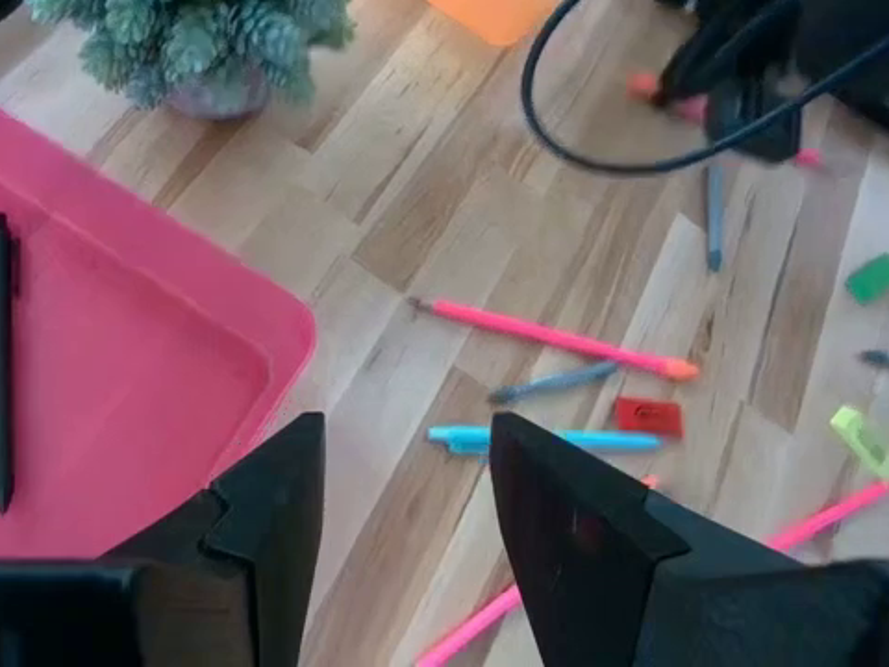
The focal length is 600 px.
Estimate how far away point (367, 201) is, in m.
0.360
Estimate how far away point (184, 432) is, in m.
0.298
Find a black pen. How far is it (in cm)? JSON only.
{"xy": [2, 243], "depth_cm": 29.5}
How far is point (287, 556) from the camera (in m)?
0.071
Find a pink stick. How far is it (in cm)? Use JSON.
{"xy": [854, 501], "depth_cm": 37.9}
